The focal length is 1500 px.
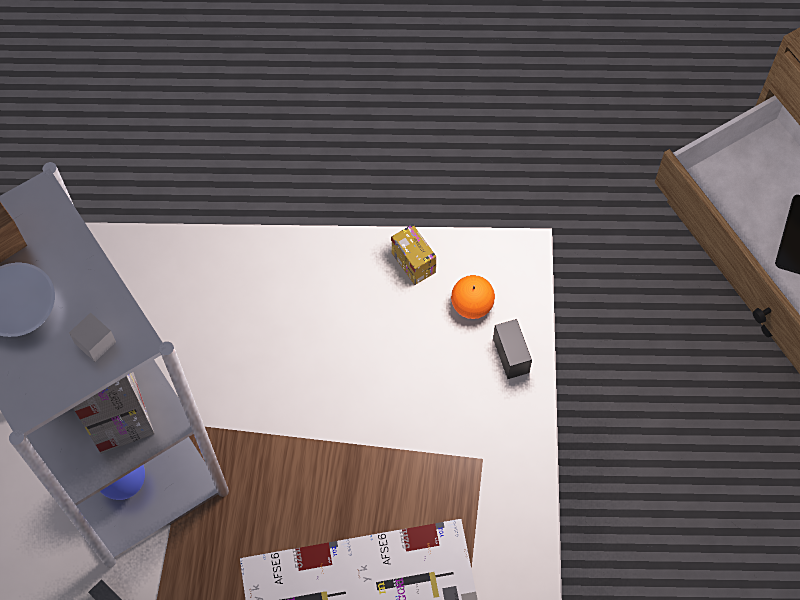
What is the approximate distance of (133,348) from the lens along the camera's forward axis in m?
1.542

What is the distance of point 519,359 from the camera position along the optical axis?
203.7 centimetres

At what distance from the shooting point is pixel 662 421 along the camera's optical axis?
303.8 cm

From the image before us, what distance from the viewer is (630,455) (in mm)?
3010

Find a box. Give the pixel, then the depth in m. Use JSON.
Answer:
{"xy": [413, 254], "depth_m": 2.094}

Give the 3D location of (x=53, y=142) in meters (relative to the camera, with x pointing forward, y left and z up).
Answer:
(3.305, 0.762, 0.346)

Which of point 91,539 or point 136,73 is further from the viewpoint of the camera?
point 136,73

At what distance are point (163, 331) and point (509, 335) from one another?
19.10 inches

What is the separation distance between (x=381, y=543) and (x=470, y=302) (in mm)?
351

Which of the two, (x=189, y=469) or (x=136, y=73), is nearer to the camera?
(x=189, y=469)

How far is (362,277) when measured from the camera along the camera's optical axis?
214.2 cm

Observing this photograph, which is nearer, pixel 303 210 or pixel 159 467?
pixel 159 467

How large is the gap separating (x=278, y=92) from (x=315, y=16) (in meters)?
0.216

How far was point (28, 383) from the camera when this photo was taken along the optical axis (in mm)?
1527

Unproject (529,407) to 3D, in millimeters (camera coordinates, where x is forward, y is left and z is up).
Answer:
(2062, -178, -148)

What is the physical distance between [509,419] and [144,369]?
527 millimetres

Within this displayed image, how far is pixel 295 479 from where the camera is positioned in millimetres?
2020

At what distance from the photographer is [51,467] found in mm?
1756
